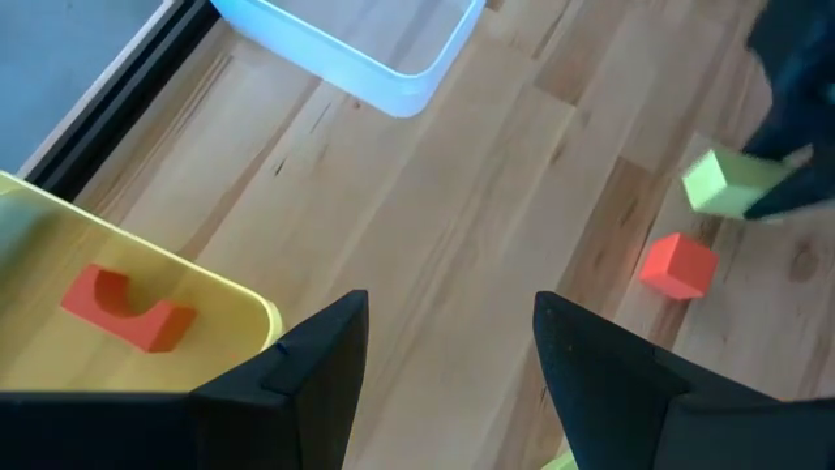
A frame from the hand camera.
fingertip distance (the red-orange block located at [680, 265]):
22.6 centimetres
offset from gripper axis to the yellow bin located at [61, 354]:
23.7 centimetres to the left / 10.3 centimetres down
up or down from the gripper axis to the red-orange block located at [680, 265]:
down
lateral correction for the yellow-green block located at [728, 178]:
right
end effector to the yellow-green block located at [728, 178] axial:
16.3 centimetres
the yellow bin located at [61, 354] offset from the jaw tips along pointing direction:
12.5 centimetres
